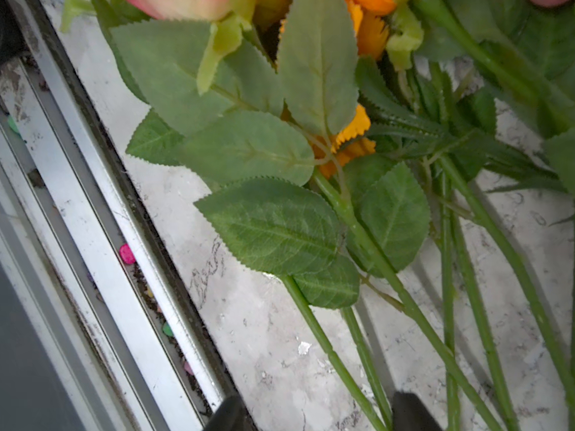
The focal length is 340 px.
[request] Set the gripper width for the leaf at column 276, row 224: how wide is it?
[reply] Maybe 3.8 cm.
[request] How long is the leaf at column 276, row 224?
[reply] About 5.4 cm, I think.
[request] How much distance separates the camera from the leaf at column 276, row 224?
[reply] Its depth is about 14.5 cm.
